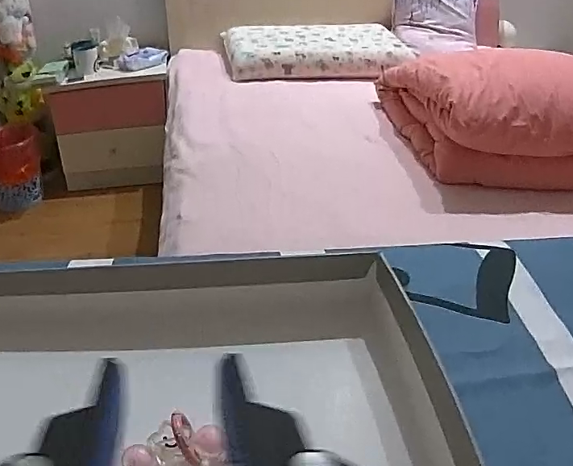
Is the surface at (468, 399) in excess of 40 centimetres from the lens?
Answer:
no
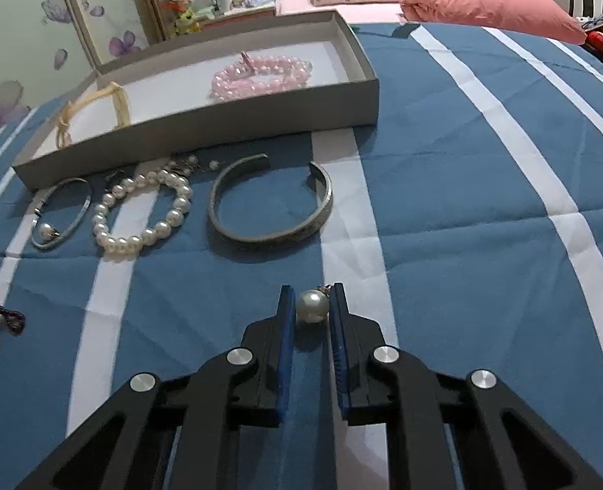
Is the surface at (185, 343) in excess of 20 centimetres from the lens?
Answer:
no
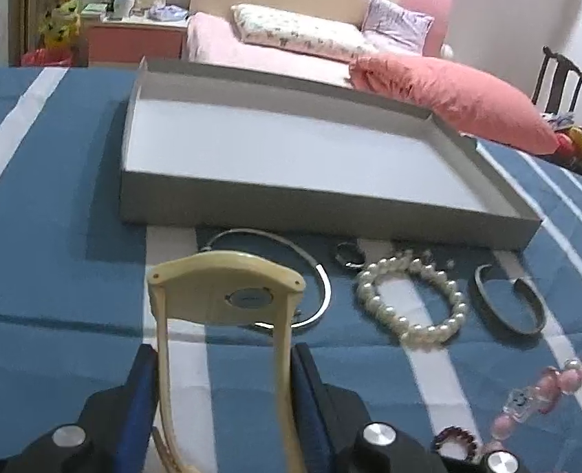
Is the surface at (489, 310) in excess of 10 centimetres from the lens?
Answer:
yes
